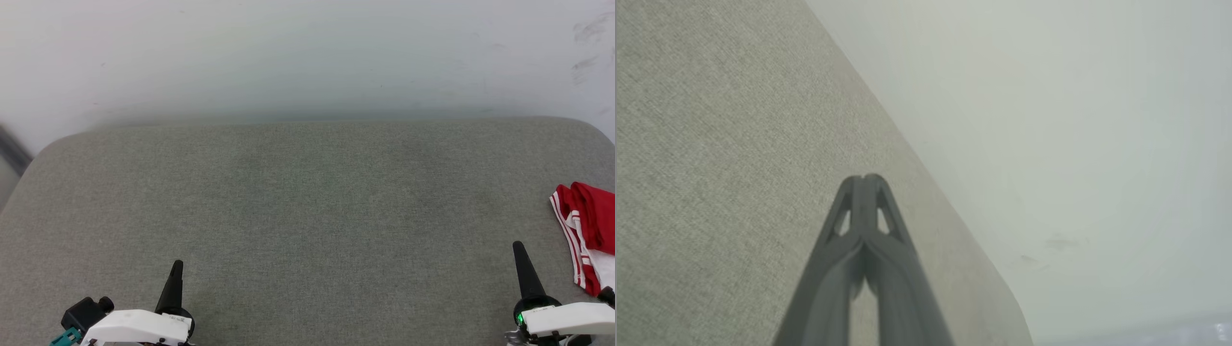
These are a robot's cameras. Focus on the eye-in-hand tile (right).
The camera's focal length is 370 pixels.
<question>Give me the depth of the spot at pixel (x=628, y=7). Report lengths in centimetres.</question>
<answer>Roughly 16.8 cm.</answer>
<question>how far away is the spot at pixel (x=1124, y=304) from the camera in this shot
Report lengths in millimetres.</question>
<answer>1098 mm.</answer>
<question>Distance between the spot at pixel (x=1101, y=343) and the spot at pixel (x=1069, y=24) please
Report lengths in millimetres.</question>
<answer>approx 1060 mm</answer>
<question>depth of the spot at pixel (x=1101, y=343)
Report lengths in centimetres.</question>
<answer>123.5 cm from the camera.</answer>
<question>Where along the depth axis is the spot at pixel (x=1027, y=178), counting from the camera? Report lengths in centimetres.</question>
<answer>I'd estimate 80.5 cm.</answer>
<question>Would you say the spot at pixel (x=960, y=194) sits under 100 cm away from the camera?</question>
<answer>Yes.</answer>
